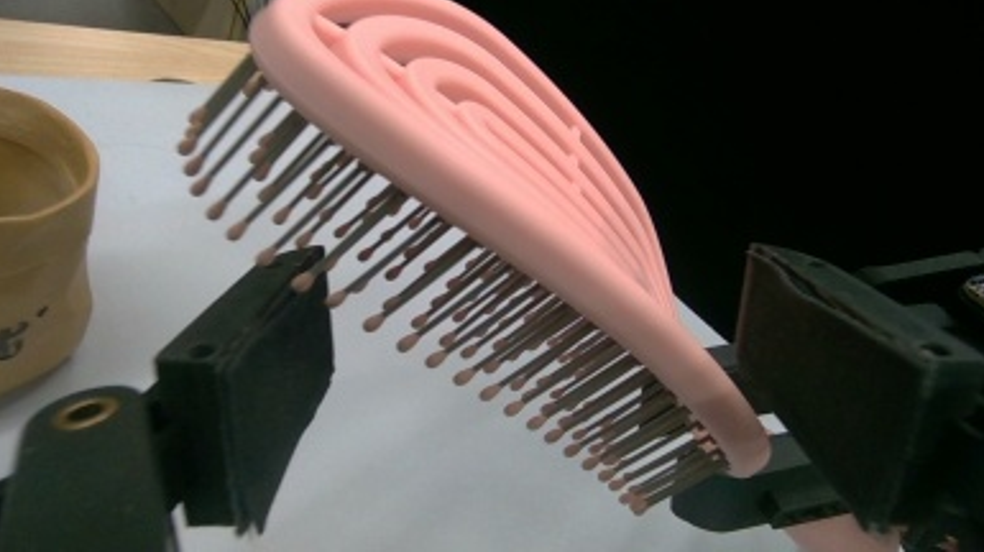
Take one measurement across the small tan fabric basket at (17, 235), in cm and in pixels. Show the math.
True span ≈ 9.1 cm
Endpoints: (17, 93), (17, 387)
Span in pixels = 387 − 93 = 294 px
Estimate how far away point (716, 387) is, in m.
0.075
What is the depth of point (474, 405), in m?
0.266
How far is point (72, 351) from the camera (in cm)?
18.9
